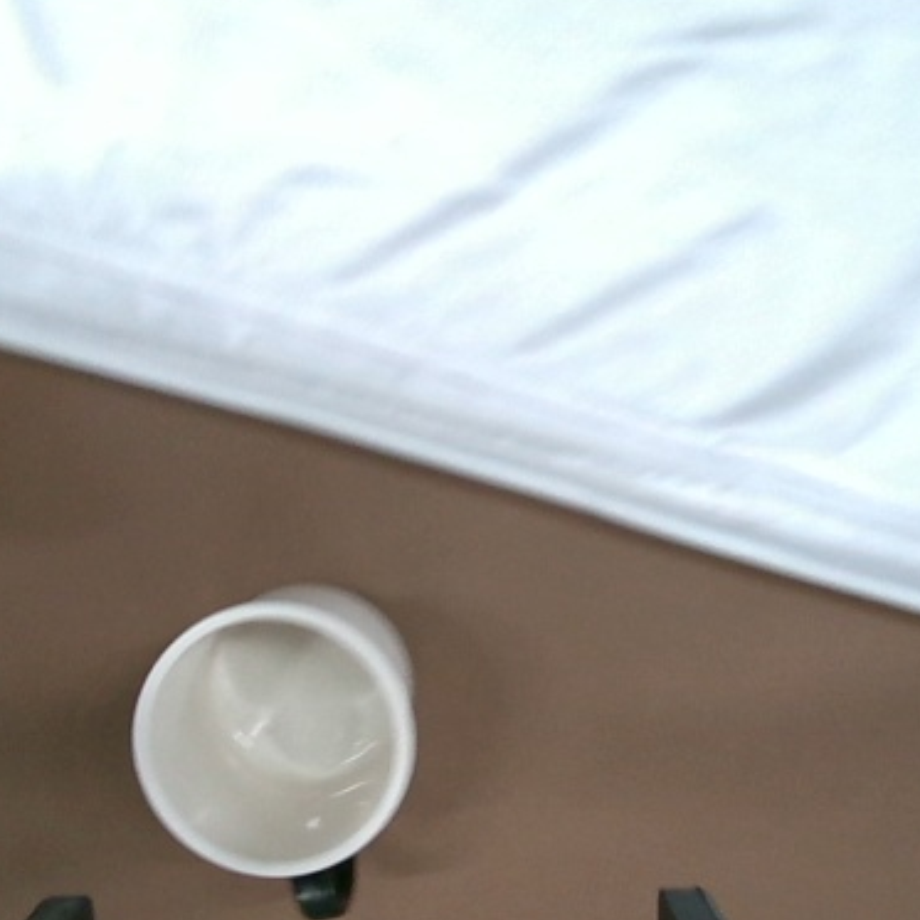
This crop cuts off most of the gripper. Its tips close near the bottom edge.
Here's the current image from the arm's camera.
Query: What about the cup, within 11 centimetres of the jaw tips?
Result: no
